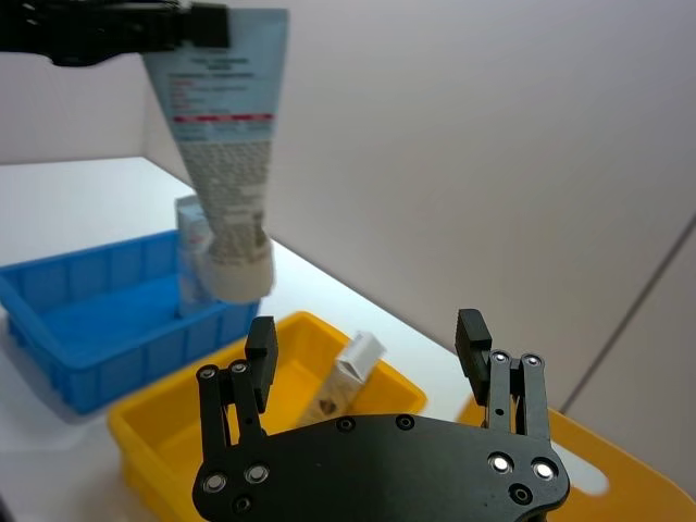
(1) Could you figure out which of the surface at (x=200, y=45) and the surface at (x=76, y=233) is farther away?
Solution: surface at (x=76, y=233)
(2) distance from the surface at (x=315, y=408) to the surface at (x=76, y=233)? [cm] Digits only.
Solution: 48.0
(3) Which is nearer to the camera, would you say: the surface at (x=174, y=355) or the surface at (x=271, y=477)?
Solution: surface at (x=271, y=477)
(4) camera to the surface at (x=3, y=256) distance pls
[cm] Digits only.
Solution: 56.0
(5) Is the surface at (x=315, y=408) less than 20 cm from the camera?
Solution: nope
